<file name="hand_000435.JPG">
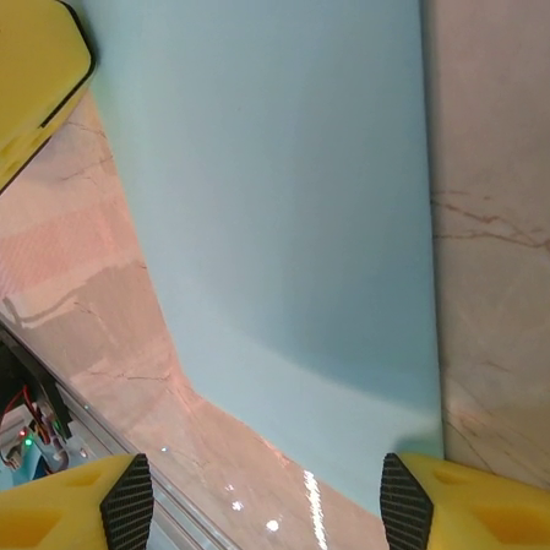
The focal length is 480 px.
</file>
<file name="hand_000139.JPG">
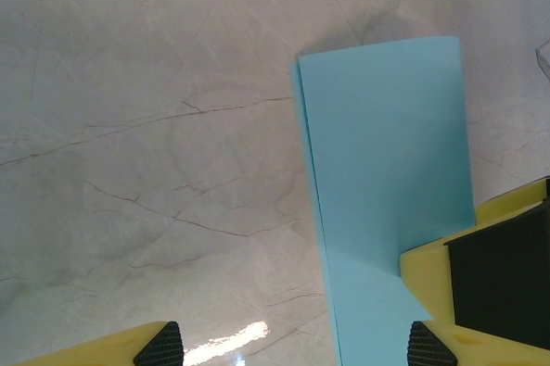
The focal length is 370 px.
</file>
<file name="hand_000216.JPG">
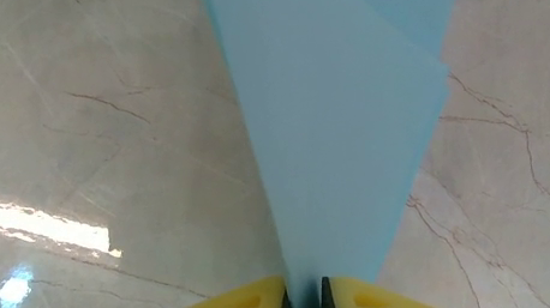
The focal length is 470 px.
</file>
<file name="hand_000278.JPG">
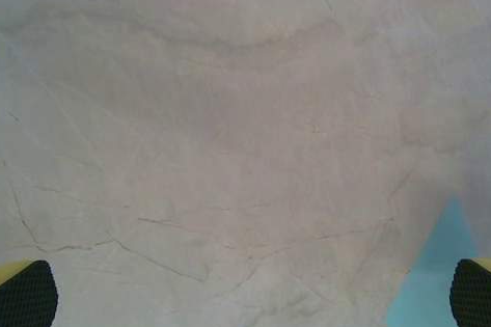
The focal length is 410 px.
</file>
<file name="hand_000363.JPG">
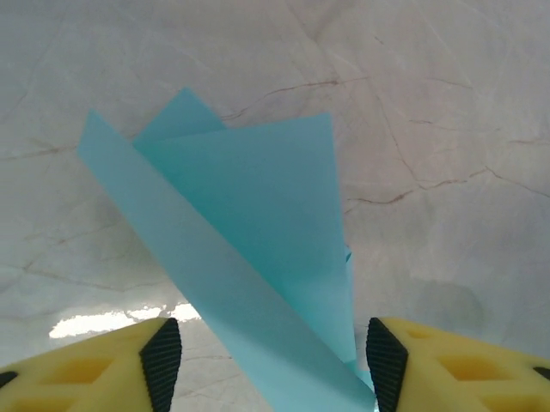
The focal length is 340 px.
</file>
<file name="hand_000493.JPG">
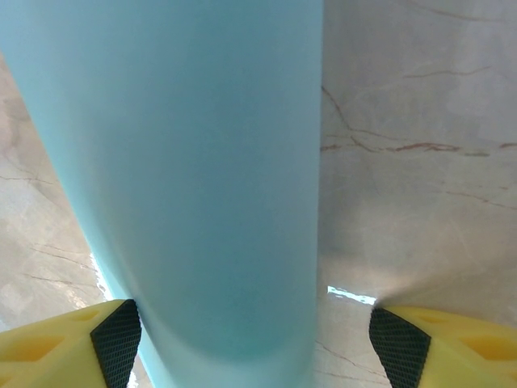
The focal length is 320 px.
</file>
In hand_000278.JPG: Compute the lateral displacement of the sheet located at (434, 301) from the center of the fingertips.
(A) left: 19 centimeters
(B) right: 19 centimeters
(B)
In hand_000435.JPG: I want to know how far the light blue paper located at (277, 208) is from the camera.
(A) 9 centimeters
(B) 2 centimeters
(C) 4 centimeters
(A)
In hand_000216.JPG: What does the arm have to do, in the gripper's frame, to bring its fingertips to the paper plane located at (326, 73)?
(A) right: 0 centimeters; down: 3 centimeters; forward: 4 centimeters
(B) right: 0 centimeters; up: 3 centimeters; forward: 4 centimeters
(B)
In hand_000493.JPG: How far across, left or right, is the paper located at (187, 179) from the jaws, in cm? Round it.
Left: 2 centimeters
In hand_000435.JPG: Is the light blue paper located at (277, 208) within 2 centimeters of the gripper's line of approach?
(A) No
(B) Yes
(A)
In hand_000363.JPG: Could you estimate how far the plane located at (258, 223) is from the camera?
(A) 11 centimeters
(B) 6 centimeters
(A)
